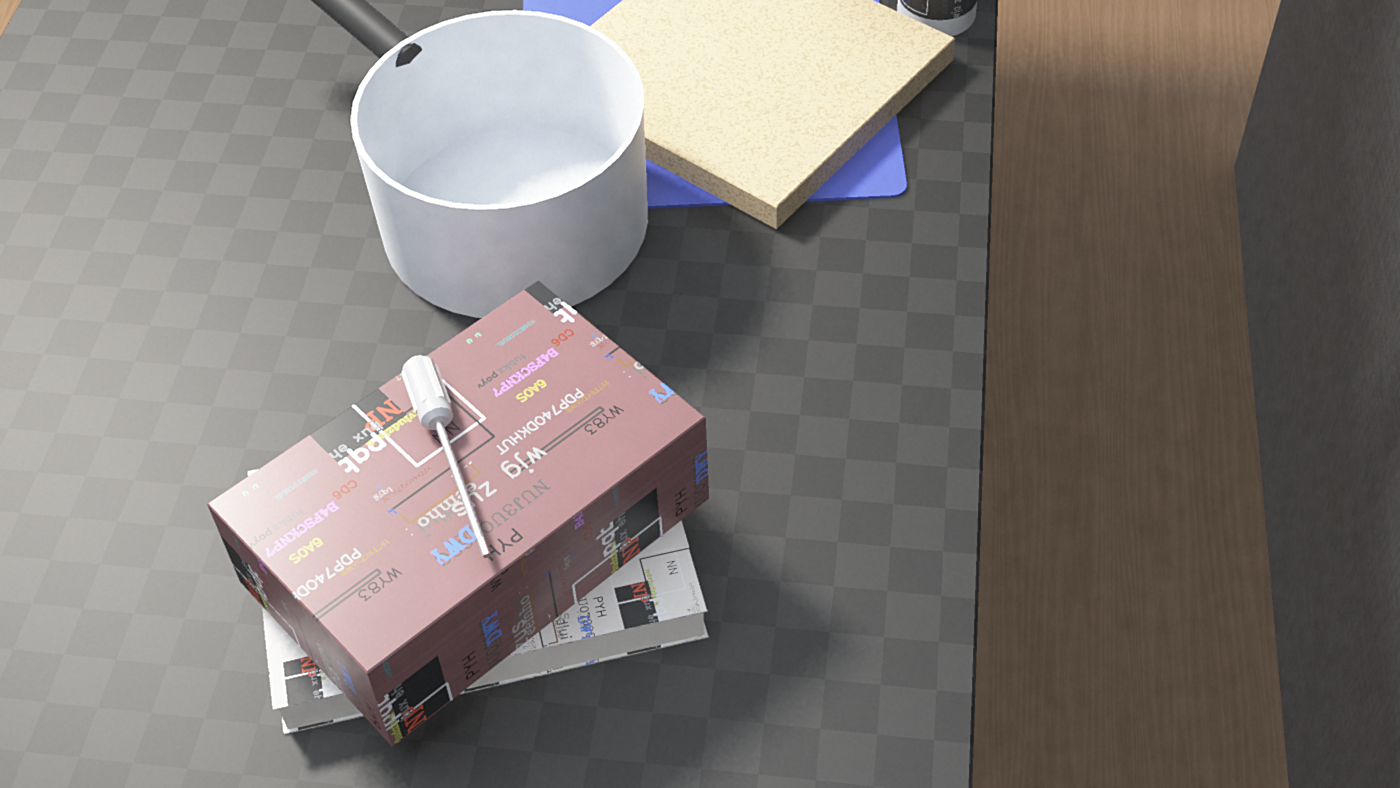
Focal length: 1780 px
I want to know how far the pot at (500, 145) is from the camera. About 45 in.
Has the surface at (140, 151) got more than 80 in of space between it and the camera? No.
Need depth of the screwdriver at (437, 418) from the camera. About 34 in.
